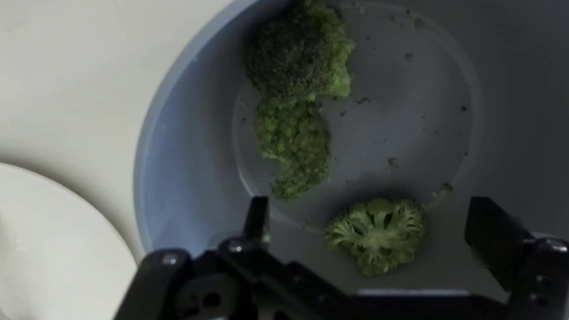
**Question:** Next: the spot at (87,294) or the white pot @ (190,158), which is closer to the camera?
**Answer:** The white pot @ (190,158), by the look of it.

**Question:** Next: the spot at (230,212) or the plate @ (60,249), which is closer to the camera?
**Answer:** The spot at (230,212), by the look of it.

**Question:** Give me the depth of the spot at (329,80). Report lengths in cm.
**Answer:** It's roughly 17.3 centimeters from the lens.

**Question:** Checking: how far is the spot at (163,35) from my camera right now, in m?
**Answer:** It's 0.234 meters away.

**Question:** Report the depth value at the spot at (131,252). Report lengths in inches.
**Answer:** It's 11.7 inches away.

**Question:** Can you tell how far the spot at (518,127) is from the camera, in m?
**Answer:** Maybe 0.209 meters.

